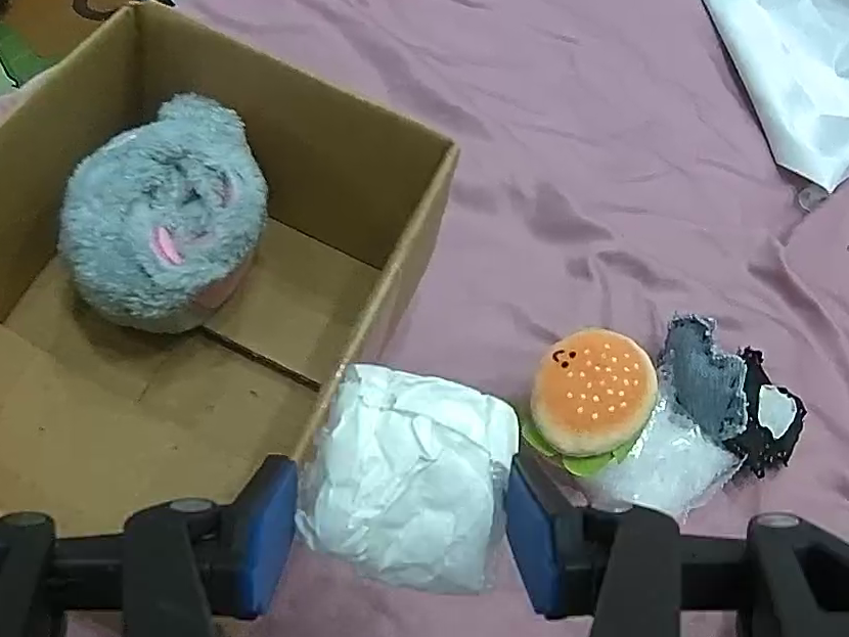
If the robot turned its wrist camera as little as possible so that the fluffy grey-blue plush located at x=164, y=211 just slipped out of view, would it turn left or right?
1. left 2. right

2

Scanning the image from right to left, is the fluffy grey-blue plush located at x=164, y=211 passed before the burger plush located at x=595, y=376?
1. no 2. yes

1

